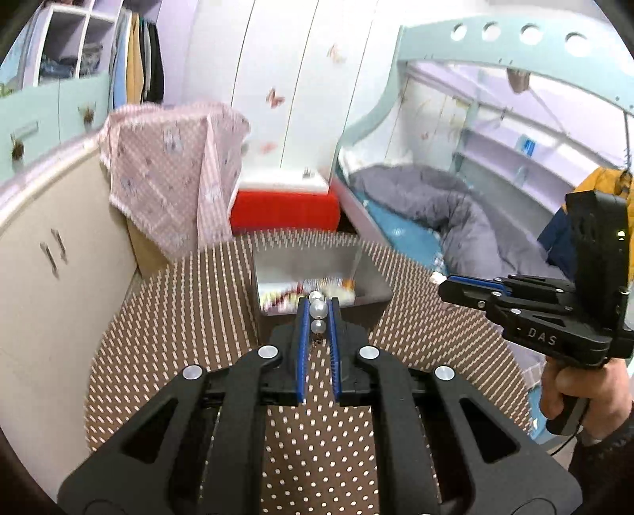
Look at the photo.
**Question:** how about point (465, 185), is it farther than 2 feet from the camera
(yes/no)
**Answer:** yes

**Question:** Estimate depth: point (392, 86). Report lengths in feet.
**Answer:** ~4.8 feet

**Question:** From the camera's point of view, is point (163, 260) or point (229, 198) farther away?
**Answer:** point (229, 198)

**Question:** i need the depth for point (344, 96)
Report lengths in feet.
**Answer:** ~4.8 feet

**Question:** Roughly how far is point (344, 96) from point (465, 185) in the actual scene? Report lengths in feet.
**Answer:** ~3.5 feet

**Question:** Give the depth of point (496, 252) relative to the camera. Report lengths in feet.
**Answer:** ~2.6 feet

